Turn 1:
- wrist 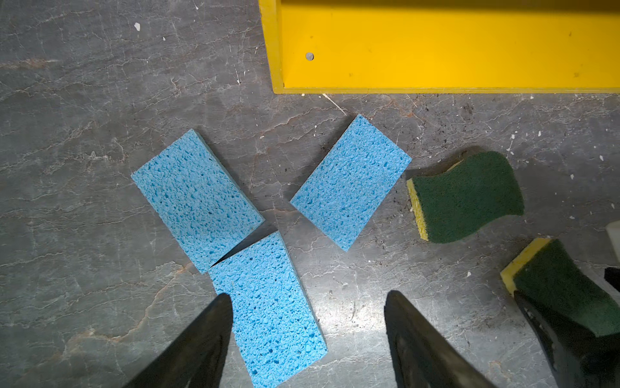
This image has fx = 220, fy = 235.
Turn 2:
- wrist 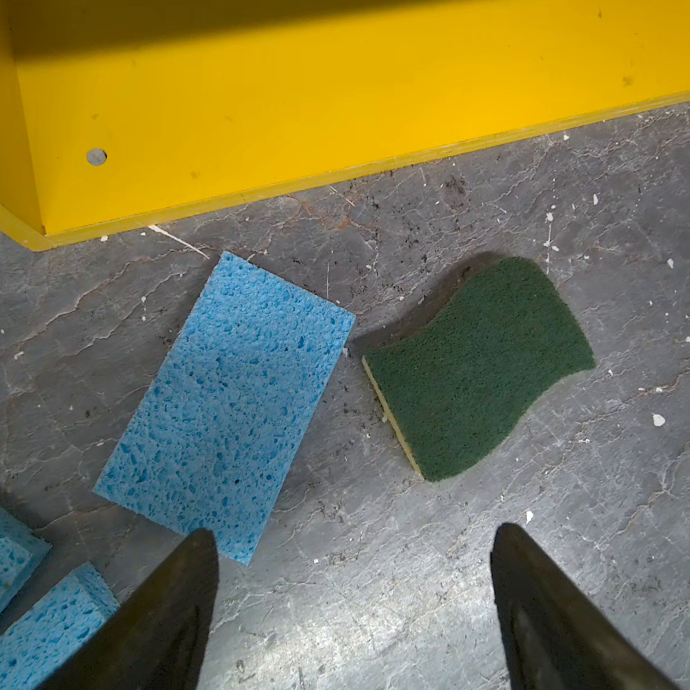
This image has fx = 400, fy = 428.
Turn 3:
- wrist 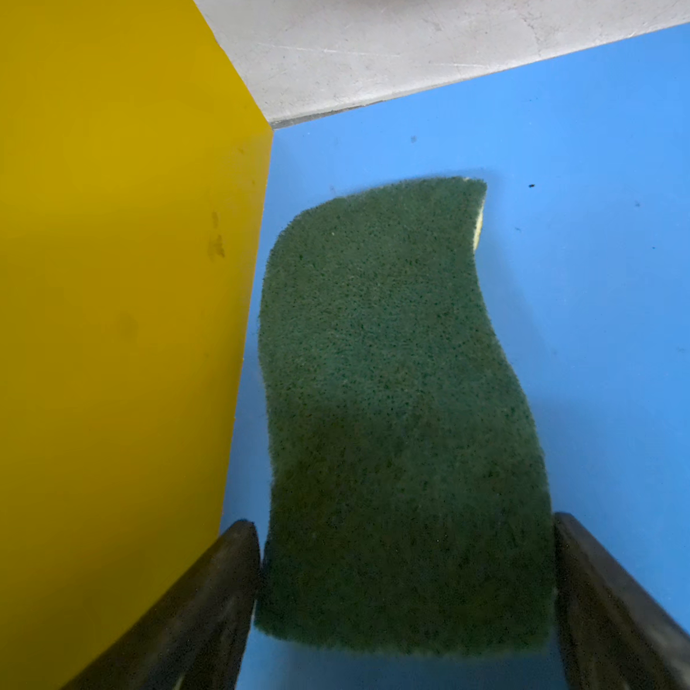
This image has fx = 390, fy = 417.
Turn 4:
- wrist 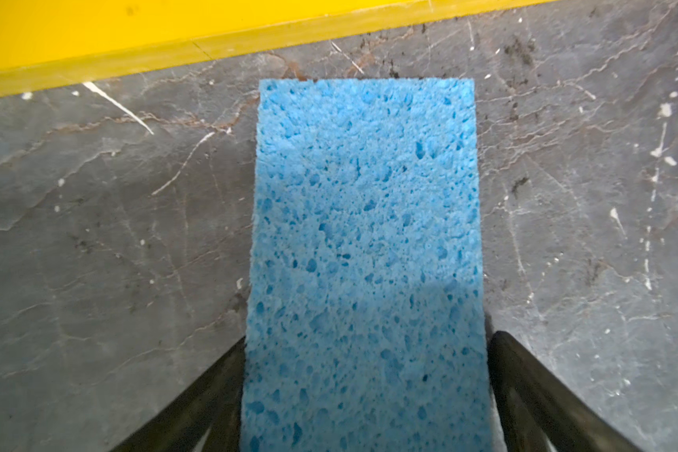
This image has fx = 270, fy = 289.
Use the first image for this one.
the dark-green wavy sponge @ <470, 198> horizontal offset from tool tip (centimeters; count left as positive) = -17.0
